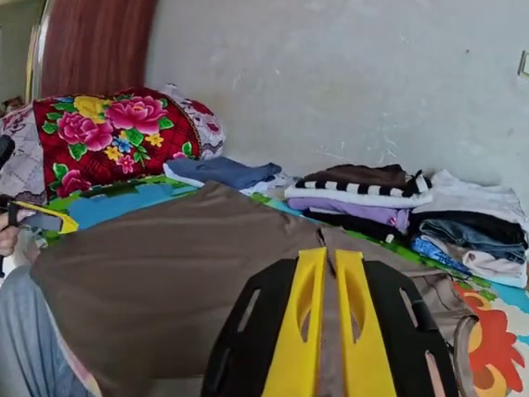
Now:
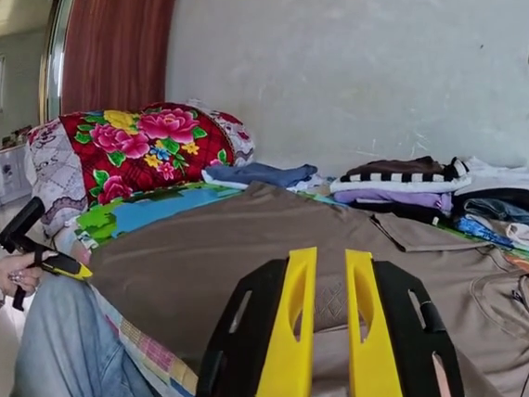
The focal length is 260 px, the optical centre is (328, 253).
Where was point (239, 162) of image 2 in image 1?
[206, 155]
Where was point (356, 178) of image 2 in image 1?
[311, 185]
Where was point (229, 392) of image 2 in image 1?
on the gripper
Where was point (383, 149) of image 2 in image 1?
[351, 153]
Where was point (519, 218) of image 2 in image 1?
[478, 246]
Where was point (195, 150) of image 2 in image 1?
[159, 142]
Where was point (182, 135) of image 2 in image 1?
[148, 126]
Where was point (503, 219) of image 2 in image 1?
[461, 245]
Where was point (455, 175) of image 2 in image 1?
[415, 191]
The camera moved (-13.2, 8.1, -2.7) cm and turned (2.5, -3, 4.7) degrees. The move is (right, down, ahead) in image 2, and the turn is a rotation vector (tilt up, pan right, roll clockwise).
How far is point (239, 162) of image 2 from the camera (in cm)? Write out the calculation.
Same point in image 1: (206, 155)
Lens distortion: too large to triangulate
Depth by eye ≈ 130.1 cm
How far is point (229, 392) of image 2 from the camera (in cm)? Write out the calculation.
Same point in image 1: it moves with the camera, so can't triangulate
Depth by eye ≈ 6.1 cm
